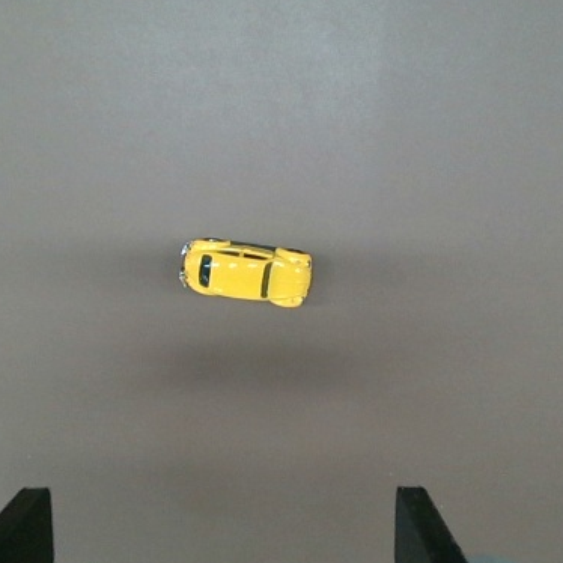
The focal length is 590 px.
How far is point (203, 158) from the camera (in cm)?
47.9
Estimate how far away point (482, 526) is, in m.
0.553
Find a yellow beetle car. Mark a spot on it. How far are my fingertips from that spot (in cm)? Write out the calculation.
Where the fingertips would meet: pixel (225, 499), depth ~ 16.4 cm
Yellow beetle car: pixel (229, 268), depth ~ 46.4 cm
Ahead = object depth - fingertip depth = 46.4 - 16.4 = 30.0 cm
Right of the fingertips ~ -1.5 cm
Down from the fingertips ~ -7.0 cm
Distance = sqrt(ahead**2 + right**2 + down**2) = sqrt(30.0**2 + (-1.5)**2 + (-7.0)**2) = 30.8 cm
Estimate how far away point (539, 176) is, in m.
0.477
